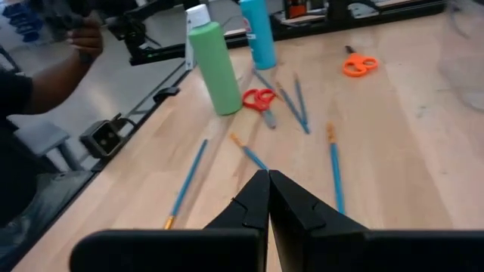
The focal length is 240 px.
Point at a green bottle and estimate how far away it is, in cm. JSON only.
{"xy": [206, 35], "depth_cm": 33.2}
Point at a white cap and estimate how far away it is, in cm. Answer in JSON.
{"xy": [197, 12], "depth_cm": 32.7}
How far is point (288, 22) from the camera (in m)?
0.667
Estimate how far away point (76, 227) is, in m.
0.292
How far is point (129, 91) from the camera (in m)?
3.157
